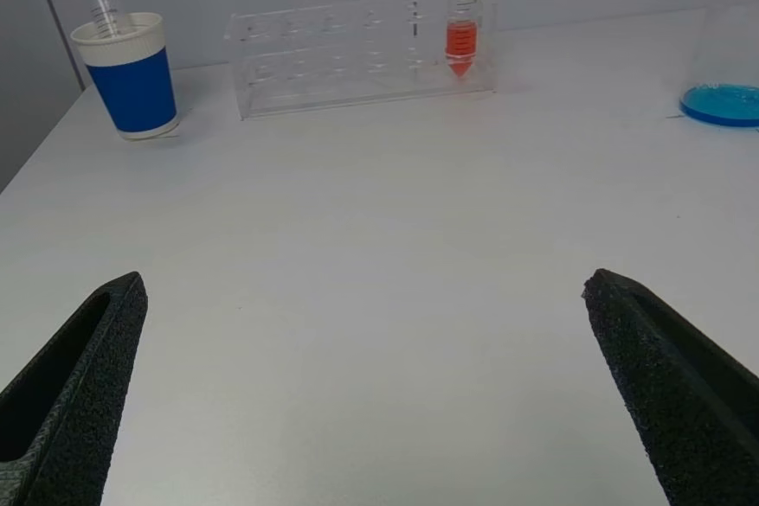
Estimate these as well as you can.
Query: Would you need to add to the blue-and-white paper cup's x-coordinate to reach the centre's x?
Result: yes
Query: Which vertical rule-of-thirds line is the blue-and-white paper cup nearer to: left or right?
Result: left
